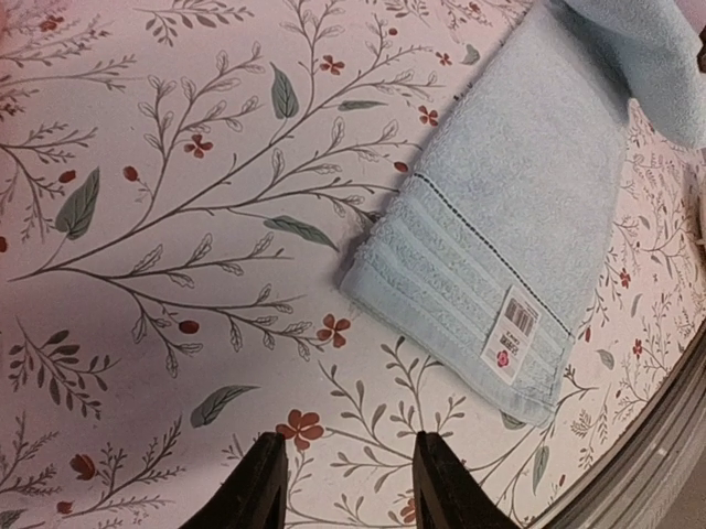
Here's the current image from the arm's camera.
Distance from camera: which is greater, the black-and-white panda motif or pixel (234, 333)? I can't tell, because I don't see any black-and-white panda motif.
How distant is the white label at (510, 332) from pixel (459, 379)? ~4 centimeters
